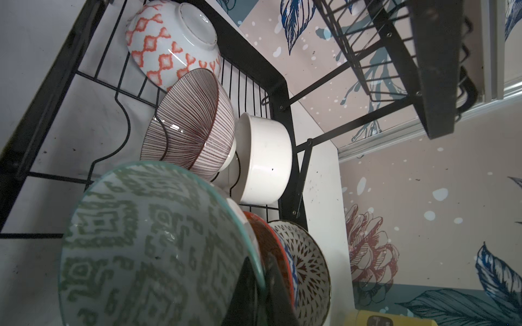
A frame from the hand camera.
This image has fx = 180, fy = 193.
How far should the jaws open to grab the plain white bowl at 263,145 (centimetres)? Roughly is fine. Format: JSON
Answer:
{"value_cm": 6}
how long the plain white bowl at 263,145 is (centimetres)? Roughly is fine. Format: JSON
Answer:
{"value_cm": 9}
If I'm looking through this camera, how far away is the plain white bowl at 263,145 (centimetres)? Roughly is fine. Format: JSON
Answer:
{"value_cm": 19}
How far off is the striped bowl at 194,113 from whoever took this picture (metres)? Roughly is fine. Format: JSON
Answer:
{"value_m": 0.20}
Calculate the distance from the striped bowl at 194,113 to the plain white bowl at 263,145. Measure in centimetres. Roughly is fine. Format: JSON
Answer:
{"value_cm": 8}
